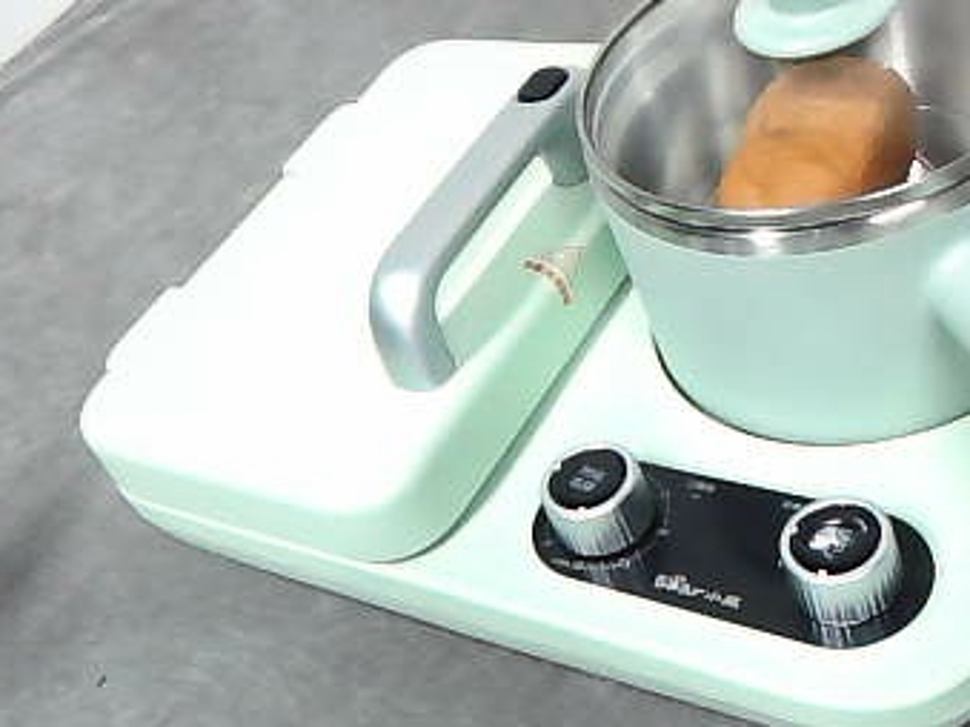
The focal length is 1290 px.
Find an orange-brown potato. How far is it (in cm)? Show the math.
Pixel: (828, 133)
Edges: (742, 142), (915, 117)
Size in pixels = sqrt((915 - 742)^2 + (142 - 117)^2) = 175 px
Actual size ≈ 5.3 cm
Distance from the camera = focal length * actual size / size in pixels = 1290 * 5.3 / 175 = 39.1 cm
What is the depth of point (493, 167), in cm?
44.1
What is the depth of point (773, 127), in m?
0.38
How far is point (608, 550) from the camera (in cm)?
40.6
